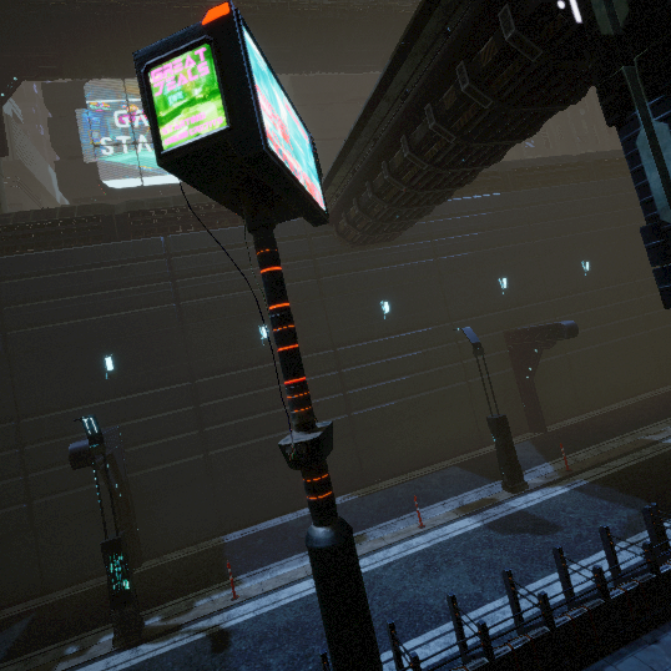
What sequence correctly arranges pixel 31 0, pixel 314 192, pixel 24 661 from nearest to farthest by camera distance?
pixel 314 192
pixel 24 661
pixel 31 0

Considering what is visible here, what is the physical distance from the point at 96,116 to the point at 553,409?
32.5 m

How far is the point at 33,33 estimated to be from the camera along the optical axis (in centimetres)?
1706

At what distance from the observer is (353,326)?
1792 centimetres

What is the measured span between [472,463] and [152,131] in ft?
56.4

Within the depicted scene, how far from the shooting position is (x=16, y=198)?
89.4 ft

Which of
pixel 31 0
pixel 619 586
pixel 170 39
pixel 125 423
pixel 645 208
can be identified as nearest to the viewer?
pixel 170 39

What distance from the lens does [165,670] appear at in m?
8.90

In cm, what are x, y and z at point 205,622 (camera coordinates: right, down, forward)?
(-328, 715, 1027)

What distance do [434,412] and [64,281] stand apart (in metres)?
16.3

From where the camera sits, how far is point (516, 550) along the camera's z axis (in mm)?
10582

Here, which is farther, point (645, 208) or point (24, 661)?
point (24, 661)

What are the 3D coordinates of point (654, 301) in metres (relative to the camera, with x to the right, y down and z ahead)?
(17.74, -1.99, 23.05)

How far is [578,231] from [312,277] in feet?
50.1

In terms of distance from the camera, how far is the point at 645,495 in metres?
11.9

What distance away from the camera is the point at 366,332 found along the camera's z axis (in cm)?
1807

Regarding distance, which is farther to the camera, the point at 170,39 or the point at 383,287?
the point at 383,287

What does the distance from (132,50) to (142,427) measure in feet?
62.2

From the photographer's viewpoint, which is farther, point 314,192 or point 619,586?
point 619,586

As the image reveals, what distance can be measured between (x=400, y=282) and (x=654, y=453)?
11106 millimetres

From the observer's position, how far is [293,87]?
29607 mm

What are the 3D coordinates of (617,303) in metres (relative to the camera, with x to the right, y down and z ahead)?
(15.26, -1.80, 22.29)

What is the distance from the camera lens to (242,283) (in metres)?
16.4
